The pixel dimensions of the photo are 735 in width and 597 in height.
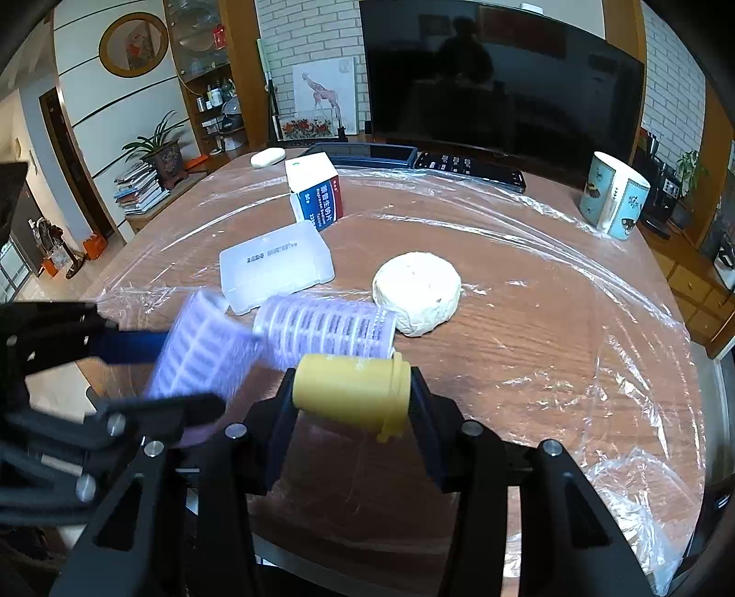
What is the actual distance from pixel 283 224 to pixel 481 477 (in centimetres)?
26.4

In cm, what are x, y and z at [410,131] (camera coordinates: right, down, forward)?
(25.1, -78.6, 105.4)

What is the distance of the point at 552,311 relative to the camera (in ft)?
0.549

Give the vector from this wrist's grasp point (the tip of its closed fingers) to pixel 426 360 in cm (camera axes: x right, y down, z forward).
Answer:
(4.1, -0.7, 2.8)

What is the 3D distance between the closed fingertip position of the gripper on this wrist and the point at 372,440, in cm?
3.1

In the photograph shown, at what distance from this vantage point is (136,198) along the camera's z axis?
1.102 m

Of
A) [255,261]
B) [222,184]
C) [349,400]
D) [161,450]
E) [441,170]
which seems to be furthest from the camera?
[222,184]

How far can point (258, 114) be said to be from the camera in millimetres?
1385

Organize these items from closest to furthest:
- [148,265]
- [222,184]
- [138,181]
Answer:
[148,265], [222,184], [138,181]

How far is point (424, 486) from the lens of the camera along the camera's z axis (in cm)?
11.3

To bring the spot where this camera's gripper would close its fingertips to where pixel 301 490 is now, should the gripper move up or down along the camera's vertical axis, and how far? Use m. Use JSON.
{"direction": "down", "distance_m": 0.053}

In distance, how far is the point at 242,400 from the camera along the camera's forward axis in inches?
5.94

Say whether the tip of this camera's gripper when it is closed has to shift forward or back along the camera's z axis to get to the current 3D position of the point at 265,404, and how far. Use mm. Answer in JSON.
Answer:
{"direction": "back", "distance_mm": 39}

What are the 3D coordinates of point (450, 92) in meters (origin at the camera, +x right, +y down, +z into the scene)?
(0.393, -0.883, 0.847)

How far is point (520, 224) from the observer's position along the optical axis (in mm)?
234

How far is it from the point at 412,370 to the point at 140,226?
1.760 meters

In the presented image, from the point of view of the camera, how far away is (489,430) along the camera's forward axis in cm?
7.4

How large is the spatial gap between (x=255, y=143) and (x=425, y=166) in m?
1.624

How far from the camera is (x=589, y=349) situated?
14.3 centimetres

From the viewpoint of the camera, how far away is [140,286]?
232 millimetres

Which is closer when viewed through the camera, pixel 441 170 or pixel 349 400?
pixel 349 400

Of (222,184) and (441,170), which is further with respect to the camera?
(222,184)

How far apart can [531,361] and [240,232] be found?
277mm

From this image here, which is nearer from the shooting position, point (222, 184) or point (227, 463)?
point (227, 463)

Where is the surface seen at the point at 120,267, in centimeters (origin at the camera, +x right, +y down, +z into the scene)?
(-29.6, -5.3, 26.6)

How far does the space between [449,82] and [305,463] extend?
127.3 cm

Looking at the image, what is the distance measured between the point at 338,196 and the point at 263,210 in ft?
0.323
